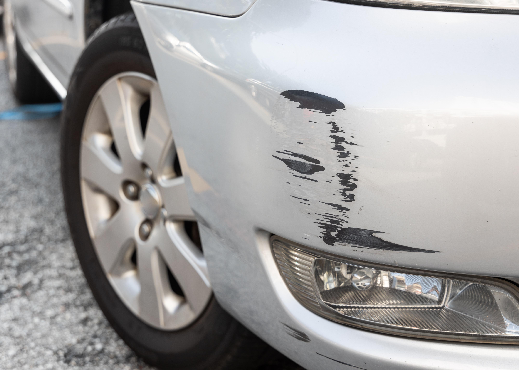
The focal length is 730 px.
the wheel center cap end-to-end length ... 54mm
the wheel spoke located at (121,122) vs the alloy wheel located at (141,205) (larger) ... the alloy wheel
